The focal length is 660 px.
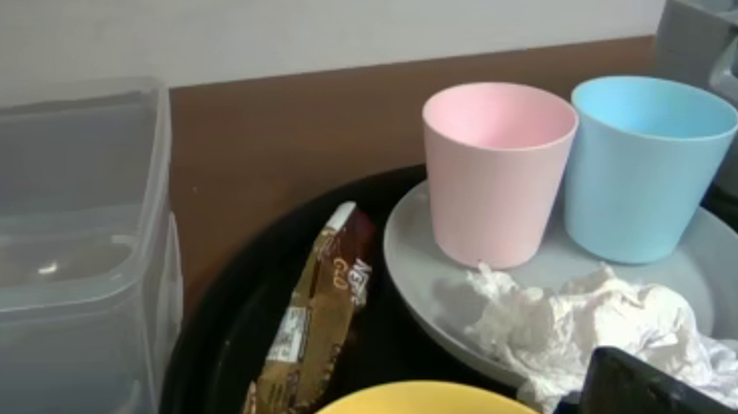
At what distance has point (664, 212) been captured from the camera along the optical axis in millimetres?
351

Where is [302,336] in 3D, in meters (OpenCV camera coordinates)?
(-0.033, 0.061, 0.315)

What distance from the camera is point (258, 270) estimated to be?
36.2cm

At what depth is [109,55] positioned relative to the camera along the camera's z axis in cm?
56.4

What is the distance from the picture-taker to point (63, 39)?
54.4cm

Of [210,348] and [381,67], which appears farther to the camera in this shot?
[381,67]

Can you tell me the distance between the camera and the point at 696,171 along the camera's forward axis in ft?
1.100

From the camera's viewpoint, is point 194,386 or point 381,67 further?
point 381,67

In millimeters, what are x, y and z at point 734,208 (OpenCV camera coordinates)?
(204, -1, 403)

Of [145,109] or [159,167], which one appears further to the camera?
[145,109]

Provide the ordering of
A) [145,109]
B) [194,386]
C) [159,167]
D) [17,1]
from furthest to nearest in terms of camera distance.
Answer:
[17,1] > [145,109] > [194,386] > [159,167]

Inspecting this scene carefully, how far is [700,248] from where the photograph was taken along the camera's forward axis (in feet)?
1.271

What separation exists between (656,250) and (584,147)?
72 mm

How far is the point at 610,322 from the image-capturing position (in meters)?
0.286

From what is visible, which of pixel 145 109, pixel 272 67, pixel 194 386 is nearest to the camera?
pixel 194 386

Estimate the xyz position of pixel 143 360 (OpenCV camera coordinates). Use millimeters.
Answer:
(-87, 60, 247)

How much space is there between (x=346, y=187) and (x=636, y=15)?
0.431 meters

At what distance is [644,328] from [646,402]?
22.3 cm

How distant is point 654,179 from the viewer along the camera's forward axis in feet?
1.101

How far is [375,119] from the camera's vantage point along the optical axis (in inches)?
21.43

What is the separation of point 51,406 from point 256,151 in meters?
0.284

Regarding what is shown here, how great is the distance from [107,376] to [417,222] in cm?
20.8

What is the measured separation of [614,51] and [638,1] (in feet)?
0.202
